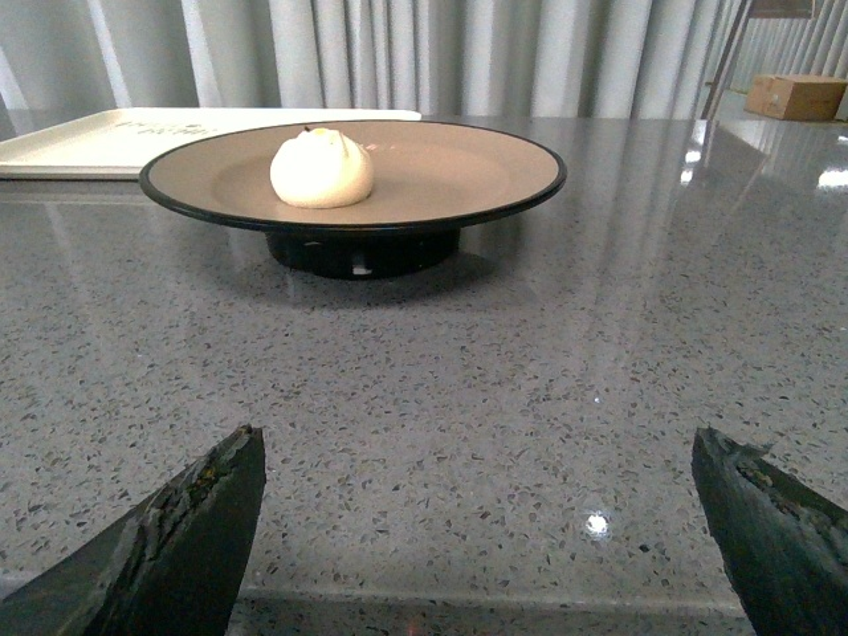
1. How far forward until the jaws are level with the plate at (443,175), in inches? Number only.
10.7
